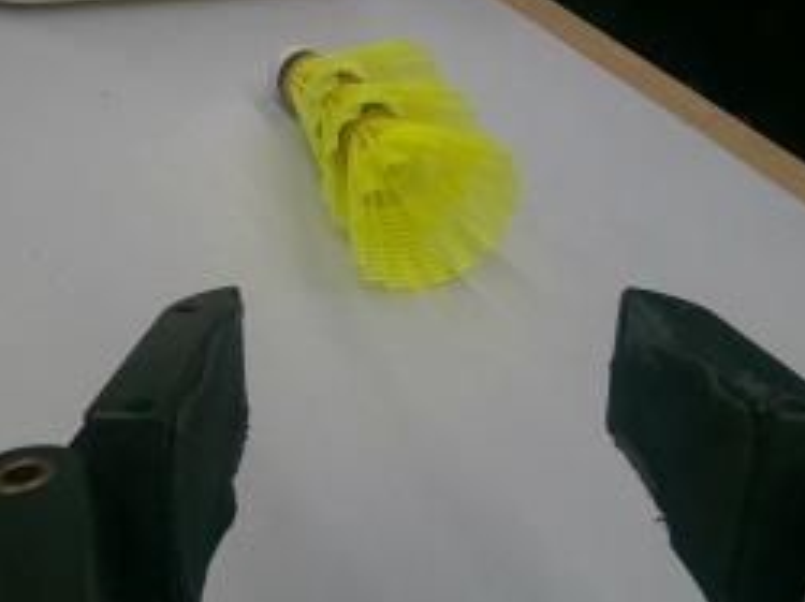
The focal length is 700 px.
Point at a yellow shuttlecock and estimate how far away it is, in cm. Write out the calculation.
Position in the image: (420, 175)
Edge pixels: (353, 50), (463, 269)
Span in pixels = √((463 - 353)² + (269 - 50)²) = 245 px
Actual span ≈ 9.4 cm
Depth = focal length × actual span / span in pixels = 700 × 9.4 / 245 = 26.9 cm
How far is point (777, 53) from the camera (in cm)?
146.3
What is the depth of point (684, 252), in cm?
32.0
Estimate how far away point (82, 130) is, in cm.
28.1
